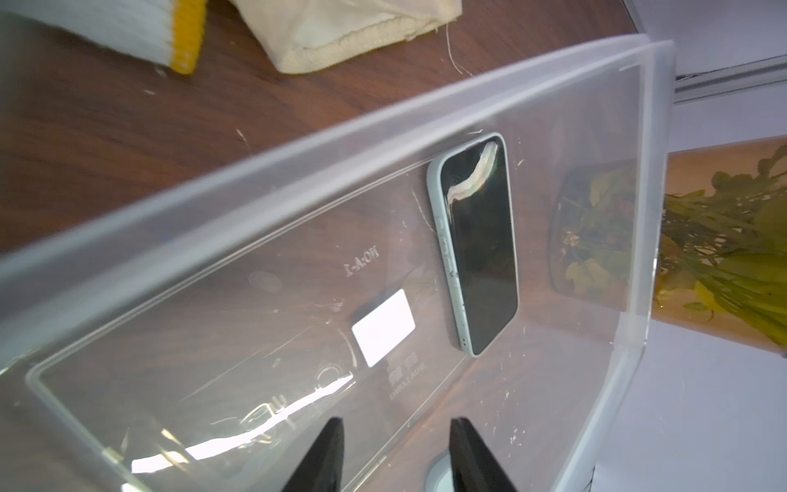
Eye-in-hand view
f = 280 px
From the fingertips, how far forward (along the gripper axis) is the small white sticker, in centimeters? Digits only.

7.8

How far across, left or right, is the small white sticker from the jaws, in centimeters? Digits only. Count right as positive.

-0.6

